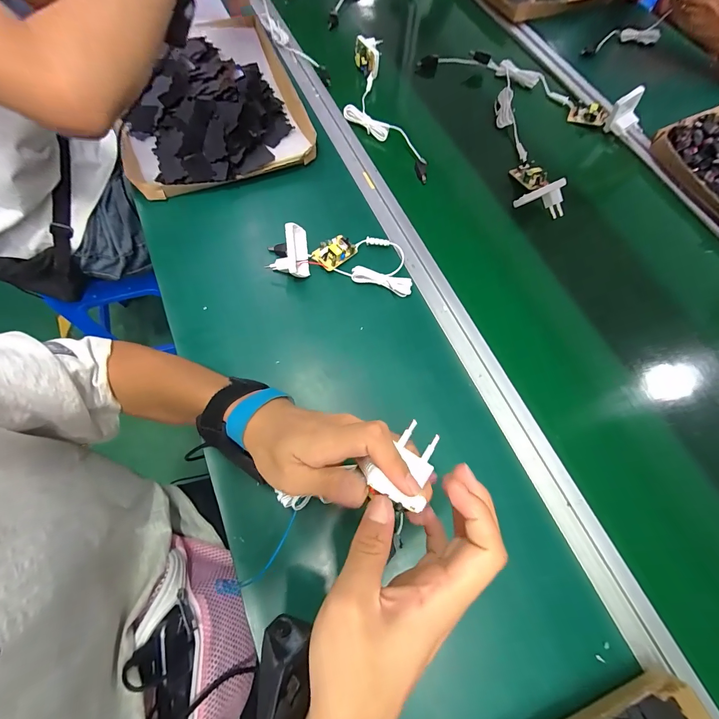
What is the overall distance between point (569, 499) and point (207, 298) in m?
0.467

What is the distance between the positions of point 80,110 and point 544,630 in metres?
0.694

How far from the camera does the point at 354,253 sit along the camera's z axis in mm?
440

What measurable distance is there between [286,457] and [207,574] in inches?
11.48

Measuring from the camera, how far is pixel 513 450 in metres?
0.359

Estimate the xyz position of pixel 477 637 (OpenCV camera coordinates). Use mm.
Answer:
(108, 255, 307)

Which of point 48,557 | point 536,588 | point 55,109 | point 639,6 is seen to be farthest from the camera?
point 639,6

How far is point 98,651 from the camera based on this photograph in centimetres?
26.3

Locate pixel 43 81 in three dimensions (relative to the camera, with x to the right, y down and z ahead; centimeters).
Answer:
(-30.9, -27.2, 32.8)

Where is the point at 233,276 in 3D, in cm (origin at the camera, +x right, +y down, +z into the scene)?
(-16.1, -10.7, 42.9)

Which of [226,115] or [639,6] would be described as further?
[639,6]

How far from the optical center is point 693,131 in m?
0.540

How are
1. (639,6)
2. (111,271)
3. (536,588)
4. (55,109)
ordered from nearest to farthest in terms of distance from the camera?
(536,588)
(55,109)
(111,271)
(639,6)

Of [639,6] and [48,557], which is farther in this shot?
[639,6]

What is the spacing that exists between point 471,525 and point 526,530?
0.210 meters

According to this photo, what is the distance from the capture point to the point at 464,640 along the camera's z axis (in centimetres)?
30.7

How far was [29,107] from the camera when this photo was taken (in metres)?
0.346

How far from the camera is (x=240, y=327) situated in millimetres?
415

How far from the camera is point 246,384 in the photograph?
0.945ft

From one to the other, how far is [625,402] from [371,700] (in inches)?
25.17

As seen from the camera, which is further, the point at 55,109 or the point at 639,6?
the point at 639,6

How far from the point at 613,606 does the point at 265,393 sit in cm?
37.2

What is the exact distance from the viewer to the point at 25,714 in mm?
197
